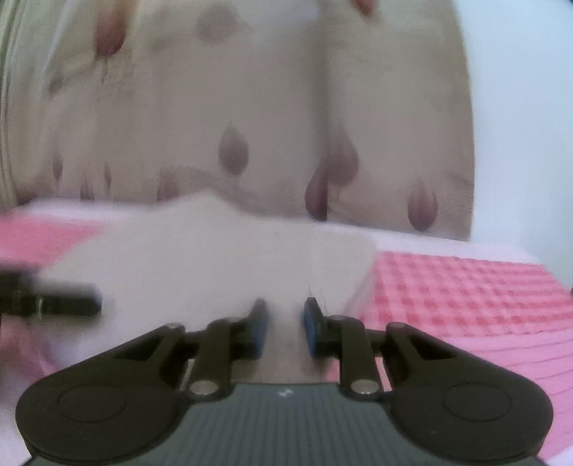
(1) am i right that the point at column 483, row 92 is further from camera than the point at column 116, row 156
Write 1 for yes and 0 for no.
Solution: 0
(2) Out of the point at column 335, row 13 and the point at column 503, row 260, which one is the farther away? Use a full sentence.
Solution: Measured from the camera, the farther of the point at column 335, row 13 and the point at column 503, row 260 is the point at column 503, row 260.
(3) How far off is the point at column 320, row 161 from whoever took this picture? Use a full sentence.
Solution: The distance from the camera to the point at column 320, row 161 is 403 mm.
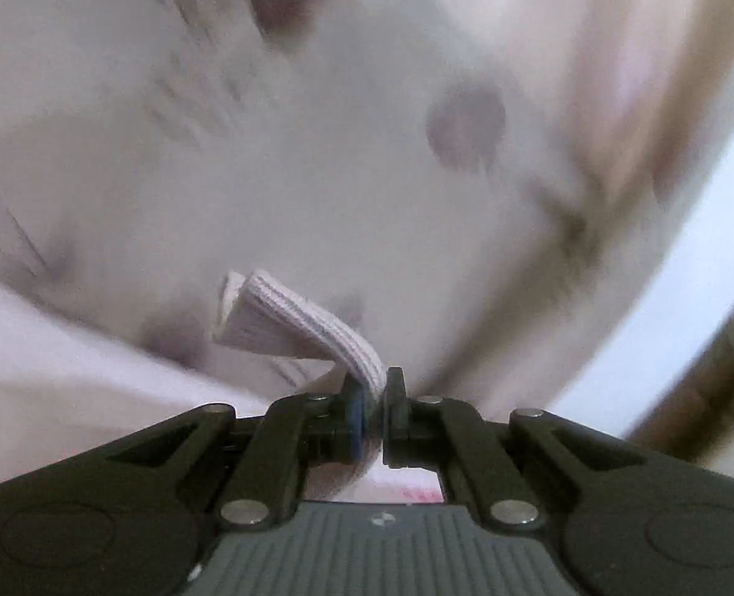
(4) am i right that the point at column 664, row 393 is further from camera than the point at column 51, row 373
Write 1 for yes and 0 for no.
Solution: 1
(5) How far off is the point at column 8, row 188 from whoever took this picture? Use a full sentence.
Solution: The distance from the camera to the point at column 8, row 188 is 288 mm.
